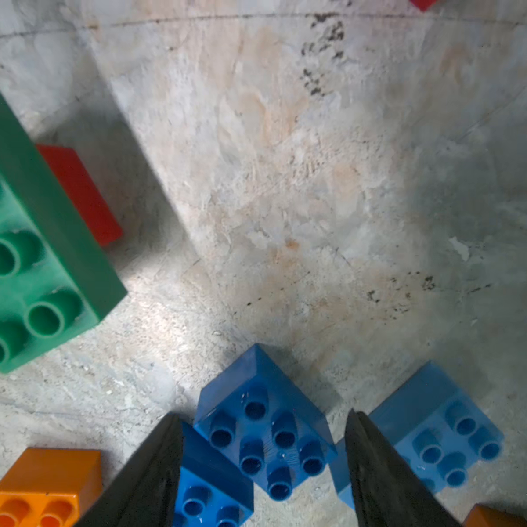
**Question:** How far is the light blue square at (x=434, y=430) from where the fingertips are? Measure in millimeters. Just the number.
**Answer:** 74

